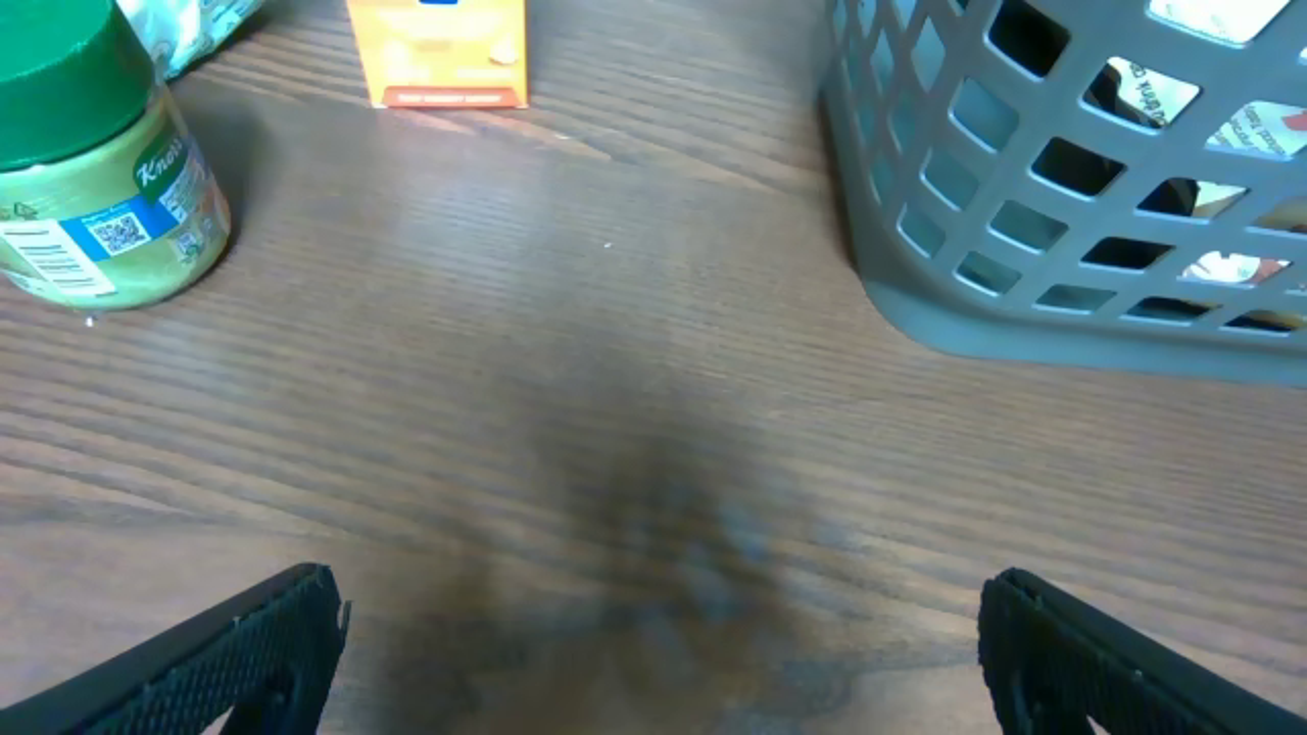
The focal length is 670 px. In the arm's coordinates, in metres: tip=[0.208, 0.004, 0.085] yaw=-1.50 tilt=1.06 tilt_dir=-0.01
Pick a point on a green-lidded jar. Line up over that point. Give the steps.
Green-lidded jar: pixel (92, 174)
Going straight down, the gripper lands at: (602, 701)
Gap right in the image ≈ -0.151 m
Gap up in the image ≈ 0.118 m
Image right, in the arm's axes = (cos(yaw), sin(yaw)) = (cos(-1.50), sin(-1.50)) = (0.071, -0.997)
Image up, in the arm's axes = (-sin(yaw), cos(yaw)) = (0.997, 0.071)
Move = gap right × image right + gap up × image up = -0.151 × (0.071, -0.997) + 0.118 × (0.997, 0.071) = (0.107, 0.159) m
New position = tip + move = (0.208, 0.004) + (0.107, 0.159) = (0.315, 0.163) m
Length of the move = √(0.107² + 0.159²) = 0.192 m
Lined up already (within 0.02 m)? 0.192 ≥ 0.02, so no
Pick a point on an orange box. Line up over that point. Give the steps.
Orange box: pixel (436, 47)
Going straight down, the gripper lands at: (602, 701)
Gap right in the image ≈ -0.084 m
Gap up in the image ≈ 0.234 m
Image right, in the arm's axes = (cos(yaw), sin(yaw)) = (cos(-1.50), sin(-1.50)) = (0.071, -0.997)
Image up, in the arm's axes = (-sin(yaw), cos(yaw)) = (0.997, 0.071)
Move = gap right × image right + gap up × image up = -0.084 × (0.071, -0.997) + 0.234 × (0.997, 0.071) = (0.227, 0.100) m
New position = tip + move = (0.208, 0.004) + (0.227, 0.100) = (0.435, 0.104) m
Length of the move = √(0.227² + 0.100²) = 0.248 m
Lined up already (within 0.02 m)? 0.248 ≥ 0.02, so no
